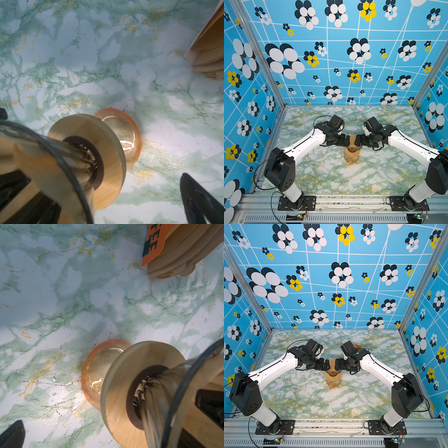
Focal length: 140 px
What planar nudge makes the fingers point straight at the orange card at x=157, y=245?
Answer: 89 mm to the right, 112 mm up.
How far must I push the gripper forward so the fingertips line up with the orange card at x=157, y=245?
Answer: ~172 mm.
